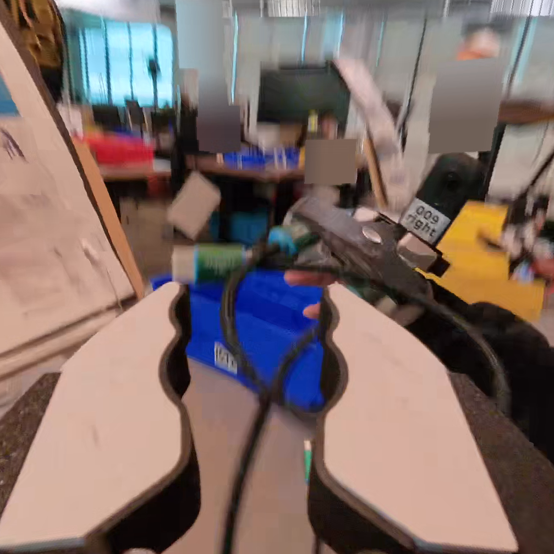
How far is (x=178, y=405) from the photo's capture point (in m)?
0.081

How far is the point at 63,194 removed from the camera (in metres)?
0.503

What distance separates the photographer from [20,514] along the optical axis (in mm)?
59

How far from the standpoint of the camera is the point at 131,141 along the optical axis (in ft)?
7.944

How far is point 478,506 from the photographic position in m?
0.064

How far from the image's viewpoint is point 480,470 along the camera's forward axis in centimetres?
7.0

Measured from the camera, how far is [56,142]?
517 millimetres

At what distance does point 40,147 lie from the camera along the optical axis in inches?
19.49

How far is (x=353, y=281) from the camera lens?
10.78 inches
